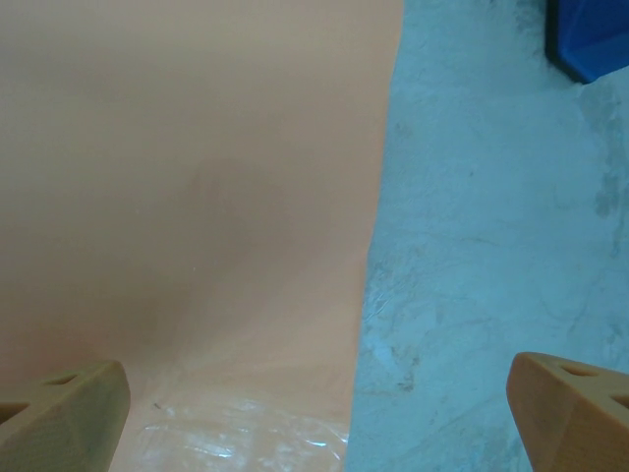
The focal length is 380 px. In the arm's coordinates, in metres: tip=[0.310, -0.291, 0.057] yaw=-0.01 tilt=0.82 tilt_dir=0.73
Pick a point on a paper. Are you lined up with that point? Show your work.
Paper: pixel (191, 161)
Where the gripper would land if it went straight down: (240, 345)
Offset right in the image: about -0.019 m
Offset up in the image: about 0.058 m
Image right, in the arm's axes = (cos(yaw), sin(yaw)) = (cos(-0.01), sin(-0.01)) = (1.000, -0.010)
Image up, in the arm's axes = (-sin(yaw), cos(yaw)) = (0.010, 1.000)
Move = offset right * image right + offset up * image up = -0.019 * (1.000, -0.010) + 0.058 * (0.010, 1.000) = (-0.018, 0.058) m
New position = tip + move = (0.310, -0.291) + (-0.018, 0.058) = (0.292, -0.233) m
Distance to move = sqrt((-0.018)^2 + 0.058^2) = 0.061 m
Lined up (within 0.02 m)? 0.061 >= 0.02, so no
